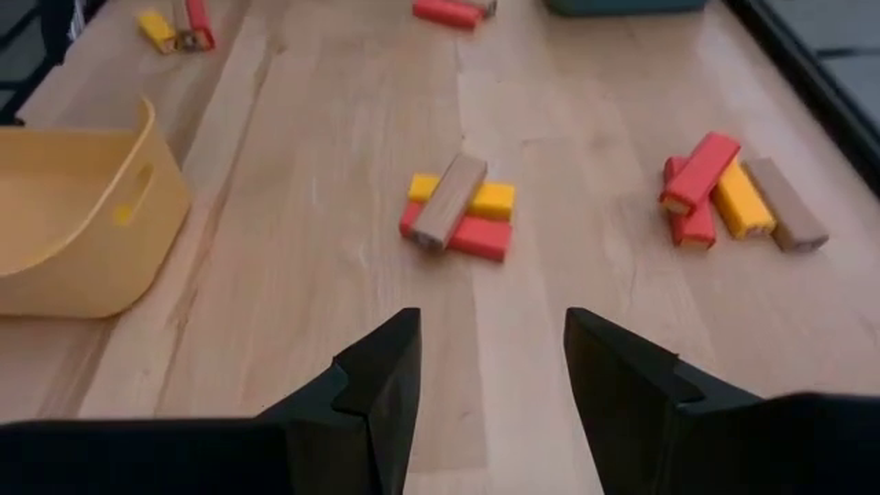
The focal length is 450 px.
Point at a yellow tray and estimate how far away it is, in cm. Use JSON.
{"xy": [90, 242], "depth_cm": 23.8}
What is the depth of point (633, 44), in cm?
44.7
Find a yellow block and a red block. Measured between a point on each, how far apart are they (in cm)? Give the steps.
Yellow block: at (747, 215), depth ≈ 30.1 cm
Red block: at (689, 187), depth ≈ 29.8 cm
Offset across the image ≈ 4.5 cm
Depth offset = 30.1 − 29.8 = 0.3 cm
Straight-line distance = √(offset across the image² + depth offset²) = √(4.5² + 0.3²) = 4.5 cm
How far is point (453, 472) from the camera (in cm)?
23.1
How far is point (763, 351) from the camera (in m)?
0.262
